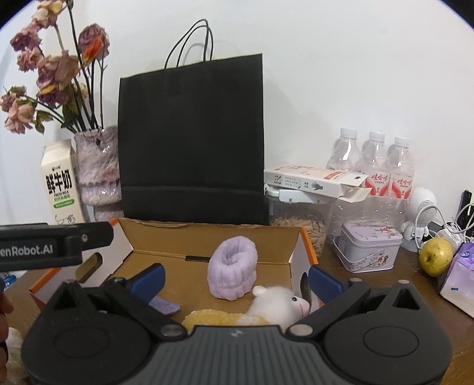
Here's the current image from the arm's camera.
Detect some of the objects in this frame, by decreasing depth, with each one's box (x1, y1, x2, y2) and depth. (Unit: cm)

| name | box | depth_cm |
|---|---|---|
| plastic water bottle | [326, 128, 361, 171] | 36.1 |
| plastic water bottle | [356, 132, 390, 196] | 36.1 |
| cardboard box | [31, 219, 317, 322] | 34.7 |
| plastic water bottle | [385, 137, 414, 199] | 33.8 |
| clear plastic food container | [265, 185, 336, 257] | 33.4 |
| marbled flower vase | [74, 126, 124, 221] | 33.4 |
| white cardboard box | [30, 219, 133, 309] | 32.9 |
| milk carton | [41, 139, 88, 225] | 31.9 |
| black paper bag | [118, 54, 268, 224] | 31.1 |
| white metal tin | [334, 220, 402, 273] | 30.0 |
| cardboard box | [264, 165, 371, 202] | 27.1 |
| purple fluffy headband | [208, 236, 257, 301] | 25.8 |
| white plush toy | [246, 286, 310, 331] | 20.5 |
| yellow plush toy | [182, 286, 310, 332] | 20.4 |

